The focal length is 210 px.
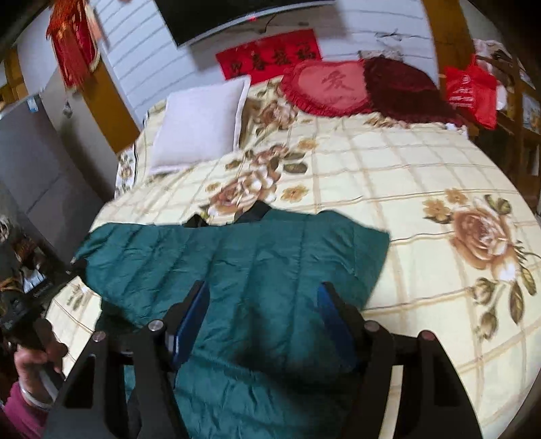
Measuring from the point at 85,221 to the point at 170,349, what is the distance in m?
1.61

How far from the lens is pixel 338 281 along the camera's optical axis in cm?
18.7

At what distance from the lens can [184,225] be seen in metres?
0.39

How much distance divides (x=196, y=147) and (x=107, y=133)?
3.319 feet

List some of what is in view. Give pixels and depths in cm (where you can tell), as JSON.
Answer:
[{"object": "red heart cushion", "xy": [325, 86], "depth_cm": 69.5}, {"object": "floral bedspread", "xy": [389, 169], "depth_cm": 35.8}, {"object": "dark teal quilted jacket", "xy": [257, 257], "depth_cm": 23.3}, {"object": "red bag", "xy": [470, 95]}, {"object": "dark red cushion", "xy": [406, 89], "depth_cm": 57.5}]

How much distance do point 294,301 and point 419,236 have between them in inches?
8.40

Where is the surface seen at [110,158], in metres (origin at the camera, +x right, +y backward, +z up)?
(-1.170, -1.224, 0.565)

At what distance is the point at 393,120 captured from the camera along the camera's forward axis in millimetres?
573

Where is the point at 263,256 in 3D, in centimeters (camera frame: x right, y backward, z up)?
(0.2, -23.1, -2.9)

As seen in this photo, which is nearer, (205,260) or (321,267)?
(321,267)

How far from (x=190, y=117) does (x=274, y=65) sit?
0.49 meters

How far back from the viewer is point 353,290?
18.2 cm

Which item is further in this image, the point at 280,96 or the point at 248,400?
the point at 280,96

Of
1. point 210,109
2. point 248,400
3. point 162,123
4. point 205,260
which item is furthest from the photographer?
point 162,123

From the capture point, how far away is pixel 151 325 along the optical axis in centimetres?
7.1

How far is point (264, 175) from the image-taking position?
0.47m

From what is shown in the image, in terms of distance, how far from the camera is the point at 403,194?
302 millimetres

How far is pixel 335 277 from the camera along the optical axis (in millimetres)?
191
